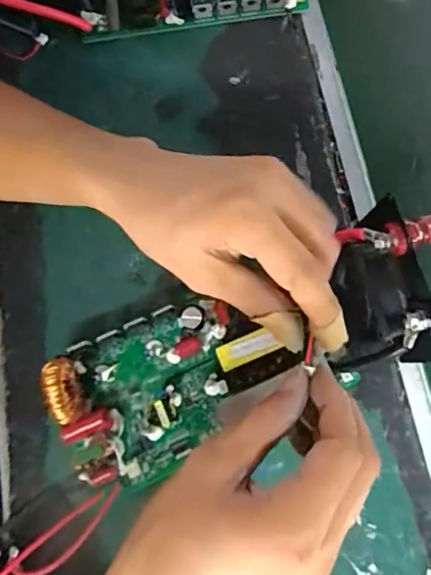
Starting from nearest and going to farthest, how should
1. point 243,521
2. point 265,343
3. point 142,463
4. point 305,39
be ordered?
point 243,521
point 265,343
point 142,463
point 305,39

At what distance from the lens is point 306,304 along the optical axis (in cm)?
24.2

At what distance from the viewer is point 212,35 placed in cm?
41.1

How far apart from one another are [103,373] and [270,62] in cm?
26.9

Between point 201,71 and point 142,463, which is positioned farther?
point 201,71

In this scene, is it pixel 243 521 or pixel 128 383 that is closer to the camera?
pixel 243 521

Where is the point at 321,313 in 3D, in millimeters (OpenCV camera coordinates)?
(50, 11, 244)

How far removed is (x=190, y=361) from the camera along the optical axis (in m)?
0.366

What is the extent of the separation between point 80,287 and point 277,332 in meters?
0.177

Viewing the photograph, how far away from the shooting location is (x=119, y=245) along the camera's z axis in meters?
0.382

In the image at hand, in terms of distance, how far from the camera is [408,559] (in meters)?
0.340

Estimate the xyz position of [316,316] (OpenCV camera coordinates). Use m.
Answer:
(0.048, 0.013, 0.245)

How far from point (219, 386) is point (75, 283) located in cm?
12.7

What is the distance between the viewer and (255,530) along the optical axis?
0.214 m

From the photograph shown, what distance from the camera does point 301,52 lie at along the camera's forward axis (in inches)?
15.74

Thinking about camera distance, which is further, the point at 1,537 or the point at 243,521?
the point at 1,537

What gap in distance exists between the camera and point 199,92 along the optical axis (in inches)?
15.98

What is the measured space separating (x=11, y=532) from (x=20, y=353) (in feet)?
0.357

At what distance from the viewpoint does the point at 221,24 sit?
16.08 inches

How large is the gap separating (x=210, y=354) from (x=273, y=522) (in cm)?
16.1

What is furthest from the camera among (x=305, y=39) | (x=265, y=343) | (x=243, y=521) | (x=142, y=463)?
(x=305, y=39)

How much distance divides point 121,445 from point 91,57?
29.8cm

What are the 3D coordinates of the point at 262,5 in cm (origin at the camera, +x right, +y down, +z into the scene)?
(3.8, -23.6, 40.3)
